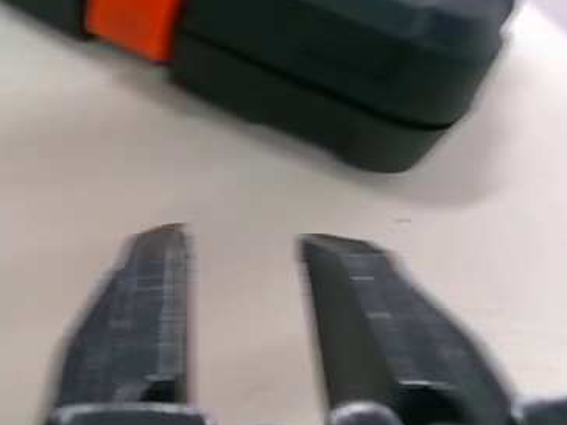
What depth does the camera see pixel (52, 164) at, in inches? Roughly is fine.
About 7 inches.
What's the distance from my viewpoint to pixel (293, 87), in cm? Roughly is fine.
About 21 centimeters.
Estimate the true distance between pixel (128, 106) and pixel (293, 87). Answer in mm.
About 59 millimeters.
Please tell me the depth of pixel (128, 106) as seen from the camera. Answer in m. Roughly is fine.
About 0.22 meters.
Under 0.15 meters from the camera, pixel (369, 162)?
No.
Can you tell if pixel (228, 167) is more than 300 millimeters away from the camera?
No.
